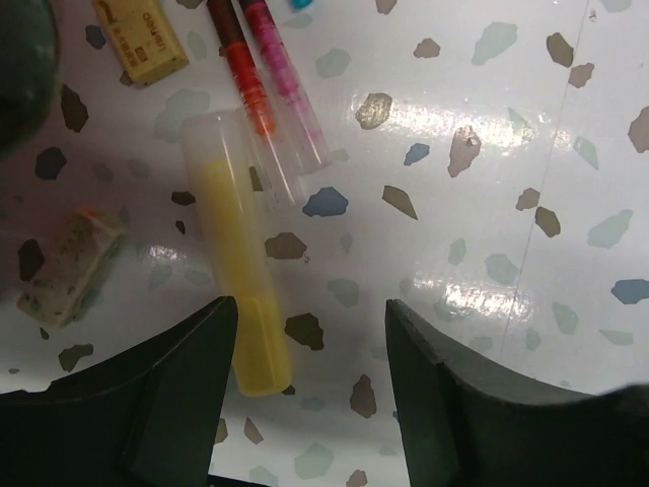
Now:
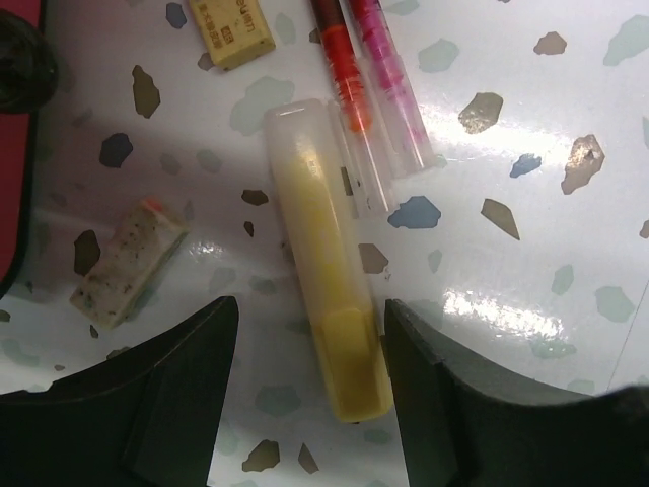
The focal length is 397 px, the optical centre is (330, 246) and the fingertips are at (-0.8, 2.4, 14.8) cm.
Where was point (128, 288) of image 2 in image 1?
[71, 289]
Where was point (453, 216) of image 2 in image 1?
[359, 203]
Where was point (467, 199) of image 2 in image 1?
[369, 187]
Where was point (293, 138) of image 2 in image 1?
[207, 144]
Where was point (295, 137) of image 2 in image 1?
[207, 145]
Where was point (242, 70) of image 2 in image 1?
[161, 84]
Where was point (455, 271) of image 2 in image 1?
[365, 251]
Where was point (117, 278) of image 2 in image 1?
[60, 281]
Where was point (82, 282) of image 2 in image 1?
[27, 287]
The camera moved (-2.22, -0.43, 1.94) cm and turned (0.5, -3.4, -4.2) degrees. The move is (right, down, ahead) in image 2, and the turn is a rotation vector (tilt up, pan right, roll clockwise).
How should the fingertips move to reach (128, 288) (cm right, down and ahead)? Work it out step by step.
Same point in image 1: (71, 289)
Lens distortion: small
Without the rotation = (71, 289) rotated by (-0.5, 3.4, 4.2) degrees = (101, 273)
Shift in x = 101 − 128 = -27 px
Pixels from centre = 101 − 330 = -229 px
Depth = (focal length × move right − pixels from centre × move ahead) / shift = (397 × (-2.22) − (-229) × 1.94) / (-27) = (-881.34 − (-444.26)) / (-27) = -437.08 / (-27) = 16.2 cm
Right of the camera ≈ -8.4 cm
Down from the camera ≈ 1.7 cm
Offset = (right, down, depth) − fingertips = (-8.4, 1.7, 16.2) − (-0.8, 2.4, 14.8) = (-7.6, -0.7, 1.4) cm
Between the fingers? no
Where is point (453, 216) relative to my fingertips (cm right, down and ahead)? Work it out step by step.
Same point in image 1: (359, 203)
Lens distortion: small
Without the rotation = (359, 203) rotated by (-0.5, 3.4, 4.2) degrees = (386, 209)
Shift in x = 386 − 453 = -67 px
Pixels from centre = 386 − 330 = 56 px
Depth = (focal length × move right − pixels from centre × move ahead) / shift = (397 × (-2.22) − 56 × 1.94) / (-67) = (-881.34 − 108.64) / (-67) = -989.98 / (-67) = 14.8 cm
Right of the camera = (x − centre x) × depth / focal length = (453 − 330) × 14.8 / 397 = 4.6 cm
Down from the camera = (y − centre y) × depth / focal length = (216 − 246) × 14.8 / 397 = -1.1 cm
Offset = (right, down, depth) − fingertips = (4.6, -1.1, 14.8) − (-0.8, 2.4, 14.8) = (5.4, -3.5, 0.0) cm
Between the fingers? no
